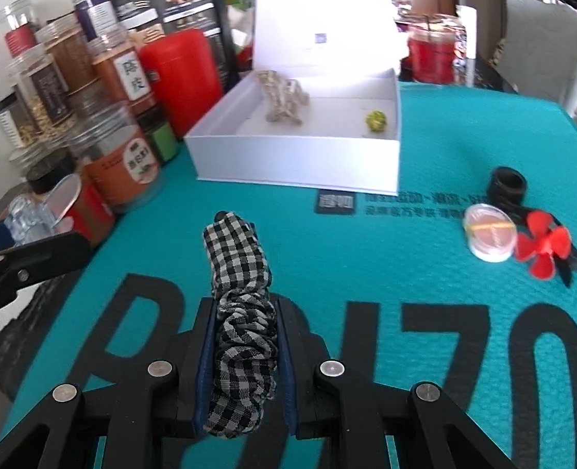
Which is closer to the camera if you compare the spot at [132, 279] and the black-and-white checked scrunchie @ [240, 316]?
black-and-white checked scrunchie @ [240, 316]
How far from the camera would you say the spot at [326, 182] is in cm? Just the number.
30.6
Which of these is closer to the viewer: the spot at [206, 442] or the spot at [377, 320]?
spot at [206, 442]
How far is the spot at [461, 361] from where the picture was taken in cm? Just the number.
17.4
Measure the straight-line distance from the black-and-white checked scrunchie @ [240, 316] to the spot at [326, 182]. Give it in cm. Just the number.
22.3
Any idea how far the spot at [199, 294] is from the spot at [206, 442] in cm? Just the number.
11.8
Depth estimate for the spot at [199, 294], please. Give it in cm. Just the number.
24.2
